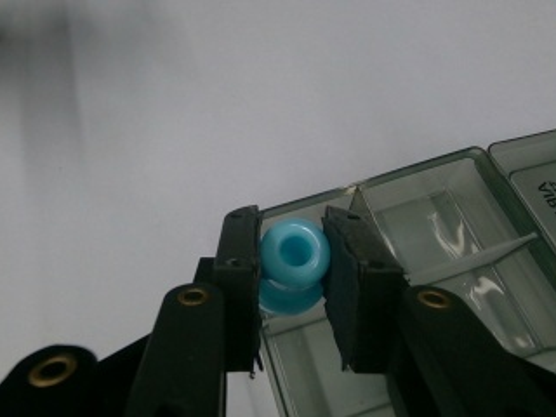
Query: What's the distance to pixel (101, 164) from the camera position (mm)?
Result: around 240 millimetres
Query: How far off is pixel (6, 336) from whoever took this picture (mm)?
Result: around 197 millimetres
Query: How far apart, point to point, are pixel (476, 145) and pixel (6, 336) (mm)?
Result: around 295 millimetres
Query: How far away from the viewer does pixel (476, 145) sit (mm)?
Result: around 236 millimetres
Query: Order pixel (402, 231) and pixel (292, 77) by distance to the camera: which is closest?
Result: pixel (402, 231)
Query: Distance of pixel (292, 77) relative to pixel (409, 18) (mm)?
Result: around 100 millimetres
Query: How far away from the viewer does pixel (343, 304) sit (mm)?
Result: around 84 millimetres
